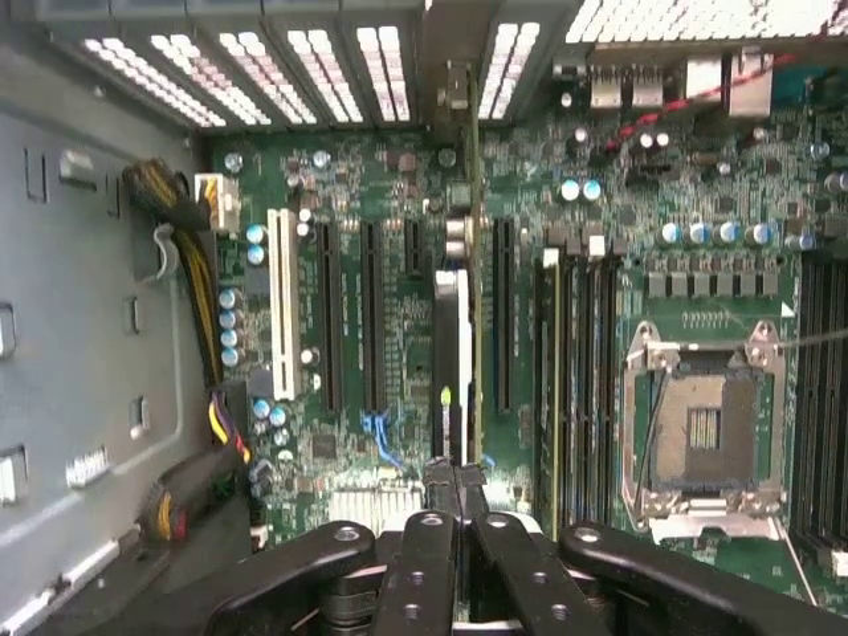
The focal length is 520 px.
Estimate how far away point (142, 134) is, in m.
0.199
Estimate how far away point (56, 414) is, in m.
0.153
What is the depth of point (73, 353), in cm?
16.1
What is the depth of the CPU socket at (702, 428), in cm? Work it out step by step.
True span ≈ 8.8 cm
Opposite edges: (702, 342), (702, 530)
Span in the image = 530 - 342 = 188 px
Distance from the camera = focal length * true span / span in the image = 520 * 8.8 / 188 = 24.3 cm
